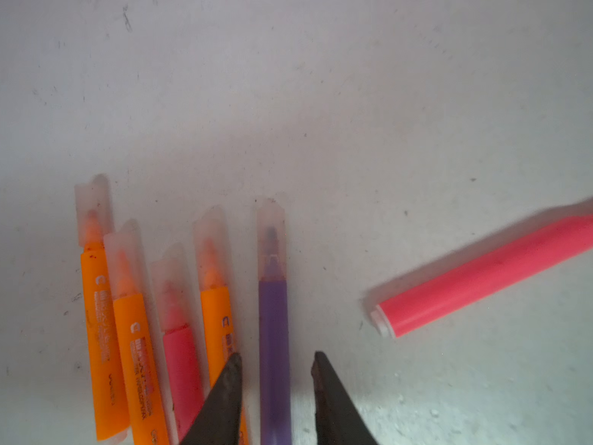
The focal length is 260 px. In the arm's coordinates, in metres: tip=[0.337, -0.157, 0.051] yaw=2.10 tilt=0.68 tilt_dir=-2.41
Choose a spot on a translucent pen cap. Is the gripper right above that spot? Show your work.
Translucent pen cap: at (270, 214)
Going straight down, the gripper lands at: (285, 347)
Error right in the picture ≈ -0.009 m
Error up in the picture ≈ 0.064 m
Picture right, in the arm's axes = (cos(yaw), sin(yaw)) = (cos(2.10), sin(2.10)) = (-0.505, 0.863)
Picture up, in the arm's axes = (-sin(yaw), cos(yaw)) = (-0.863, -0.505)
Move = error right * picture right + error up * picture up = -0.009 * (-0.505, 0.863) + 0.064 * (-0.863, -0.505) = (-0.051, -0.040) m
New position = tip + move = (0.337, -0.157) + (-0.051, -0.040) = (0.286, -0.197) m
Length of the move = sqrt((-0.051)^2 + (-0.040)^2) = 0.065 m
Lined up (within 0.02 m)? 0.065 >= 0.02, so no
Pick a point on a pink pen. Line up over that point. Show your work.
Pink pen: at (573, 234)
Going straight down, the gripper lands at: (285, 347)
Error right in the picture ≈ 0.123 m
Error up in the picture ≈ 0.048 m
Picture right, in the arm's axes = (cos(yaw), sin(yaw)) = (cos(2.10), sin(2.10)) = (-0.505, 0.863)
Picture up, in the arm's axes = (-sin(yaw), cos(yaw)) = (-0.863, -0.505)
Move = error right * picture right + error up * picture up = 0.123 * (-0.505, 0.863) + 0.048 * (-0.863, -0.505) = (-0.104, 0.082) m
New position = tip + move = (0.337, -0.157) + (-0.104, 0.082) = (0.233, -0.075) m
Length of the move = sqrt((-0.104)^2 + 0.082^2) = 0.132 m
Lined up before moving (within 0.02 m)? 0.132 >= 0.02, so no
